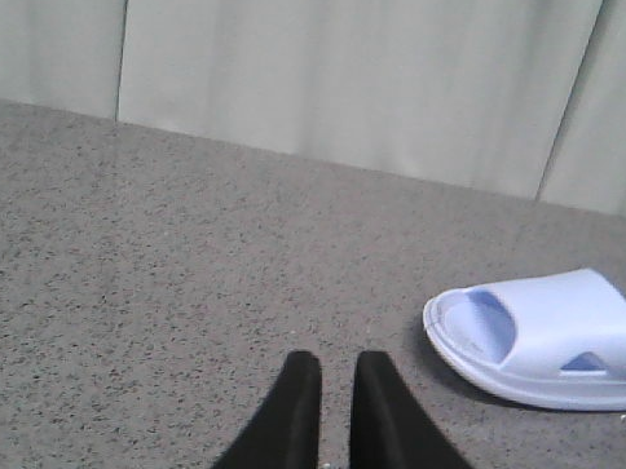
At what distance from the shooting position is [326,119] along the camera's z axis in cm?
64.4

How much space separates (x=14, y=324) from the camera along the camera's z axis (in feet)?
1.20

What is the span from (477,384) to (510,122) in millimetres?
347

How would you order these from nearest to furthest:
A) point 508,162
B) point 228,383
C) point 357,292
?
1. point 228,383
2. point 357,292
3. point 508,162

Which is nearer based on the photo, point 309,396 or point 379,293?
point 309,396

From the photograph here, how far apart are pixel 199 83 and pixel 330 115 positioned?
13.2 centimetres

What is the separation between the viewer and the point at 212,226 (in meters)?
0.49

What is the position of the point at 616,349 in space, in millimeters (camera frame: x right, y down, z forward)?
(181, 68, 377)

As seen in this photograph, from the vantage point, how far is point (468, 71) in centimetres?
61.0

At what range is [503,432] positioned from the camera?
1.199 ft

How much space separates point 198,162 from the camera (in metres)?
0.58

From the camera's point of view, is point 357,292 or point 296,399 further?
point 357,292

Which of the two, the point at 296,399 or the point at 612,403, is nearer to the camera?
the point at 296,399

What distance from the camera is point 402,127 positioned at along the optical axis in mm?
643

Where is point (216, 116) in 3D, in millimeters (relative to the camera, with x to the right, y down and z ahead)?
(-95, -116, 629)

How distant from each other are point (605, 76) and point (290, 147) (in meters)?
0.32

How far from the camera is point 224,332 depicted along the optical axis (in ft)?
1.28

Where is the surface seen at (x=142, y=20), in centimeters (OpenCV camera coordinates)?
(-15.2, -19.3, 57.8)

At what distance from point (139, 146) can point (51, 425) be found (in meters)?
0.33

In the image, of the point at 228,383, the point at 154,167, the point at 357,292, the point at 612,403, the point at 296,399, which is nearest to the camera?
the point at 296,399

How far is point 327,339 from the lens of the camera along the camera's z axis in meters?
0.41

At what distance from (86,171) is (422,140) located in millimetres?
323

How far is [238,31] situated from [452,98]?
21.6 cm
